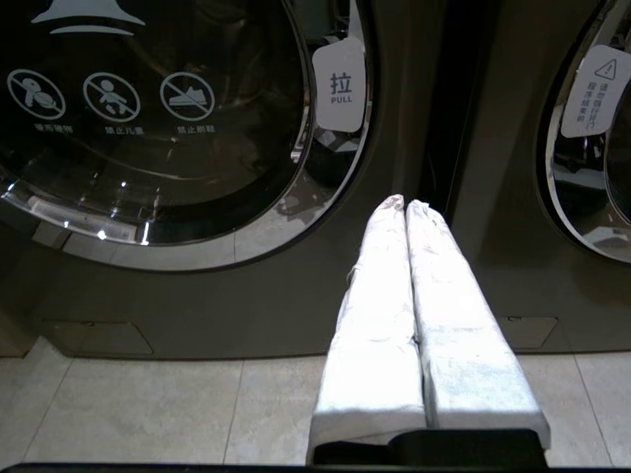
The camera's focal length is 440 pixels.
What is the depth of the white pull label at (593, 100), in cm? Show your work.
True size: about 9.1 cm
Opposite edges: (578, 136), (615, 49)
Size in the image = sqrt((615 - 578)^2 + (136 - 49)^2) = 95 px
Distance from the camera = focal length * true size / size in the image = 440 * 9.1 / 95 = 42.1 cm
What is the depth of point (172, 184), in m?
0.527
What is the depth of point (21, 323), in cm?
80.7
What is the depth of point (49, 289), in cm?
66.3
